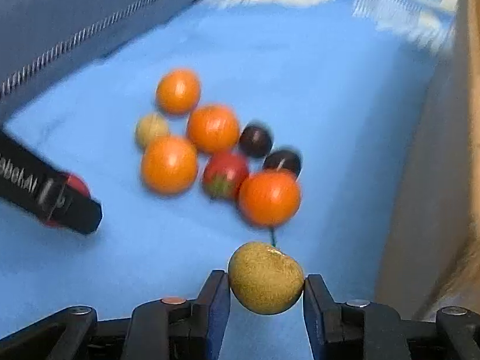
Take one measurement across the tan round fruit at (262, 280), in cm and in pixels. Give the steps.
Physical size: about 2.2 cm
Edges: (245, 308), (281, 252)
Apparent size = sqrt((281 - 245)^2 + (308 - 252)^2) = 67 px
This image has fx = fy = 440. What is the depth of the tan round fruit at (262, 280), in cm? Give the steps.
Distance = focal length * physical size / apparent size = 440 * 2.2 / 67 = 14.4 cm
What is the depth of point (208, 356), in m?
0.097
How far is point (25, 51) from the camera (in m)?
0.319
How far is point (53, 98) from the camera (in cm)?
34.3
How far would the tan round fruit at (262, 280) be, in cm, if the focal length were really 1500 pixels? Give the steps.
Distance = focal length * physical size / apparent size = 1500 * 2.2 / 67 = 49.3 cm
